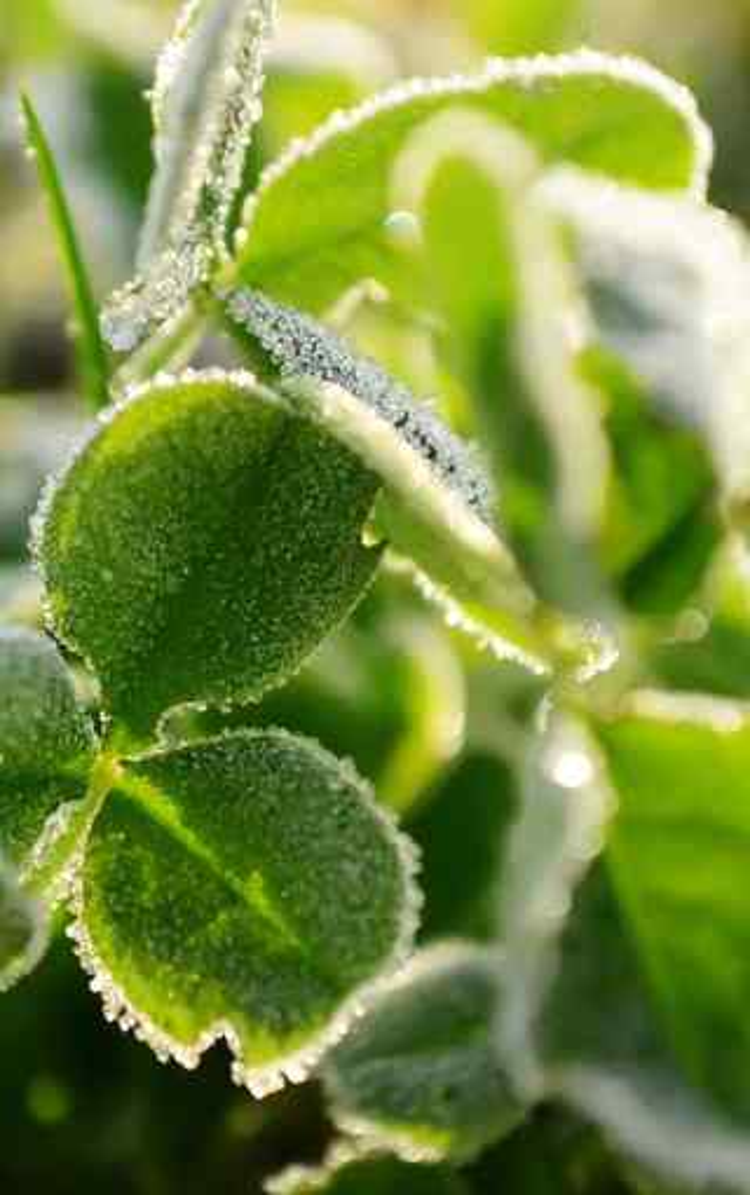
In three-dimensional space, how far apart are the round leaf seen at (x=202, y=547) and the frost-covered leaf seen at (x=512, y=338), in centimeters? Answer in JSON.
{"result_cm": 1.8}
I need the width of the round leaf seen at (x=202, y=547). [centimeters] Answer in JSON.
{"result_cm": 1.3}
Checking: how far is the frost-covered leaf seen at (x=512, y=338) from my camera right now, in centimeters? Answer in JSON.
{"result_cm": 13.8}
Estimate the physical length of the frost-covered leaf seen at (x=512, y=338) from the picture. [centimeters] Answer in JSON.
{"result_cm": 2.2}
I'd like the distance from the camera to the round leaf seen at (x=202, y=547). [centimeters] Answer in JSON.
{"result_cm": 12.8}
